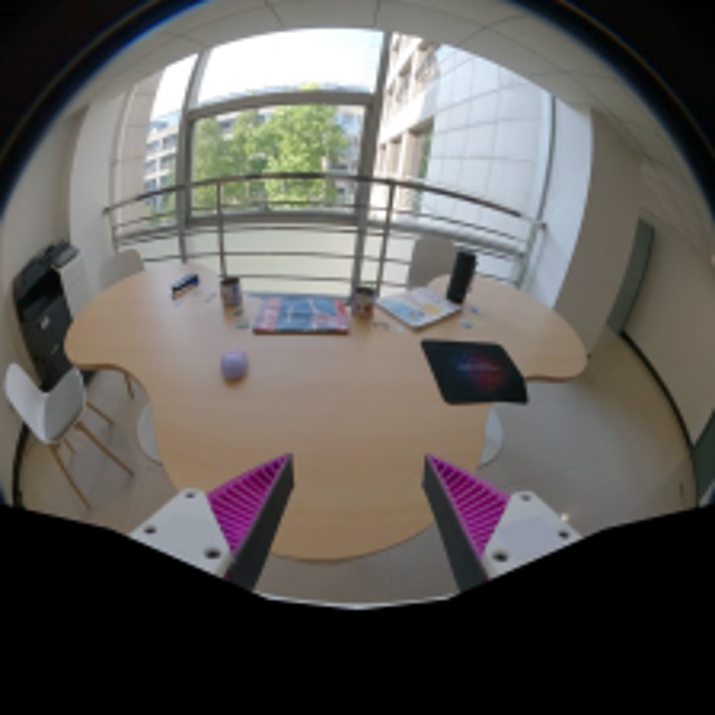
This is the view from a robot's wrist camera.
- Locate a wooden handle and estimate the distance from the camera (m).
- I can't tell, because I don't see any wooden handle.
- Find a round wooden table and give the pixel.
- [336, 410]
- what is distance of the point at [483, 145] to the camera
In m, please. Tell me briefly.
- Maybe 2.23 m.
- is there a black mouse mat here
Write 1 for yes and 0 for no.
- 1
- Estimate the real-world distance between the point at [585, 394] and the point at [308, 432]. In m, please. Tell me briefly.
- Straight line: 2.54 m.
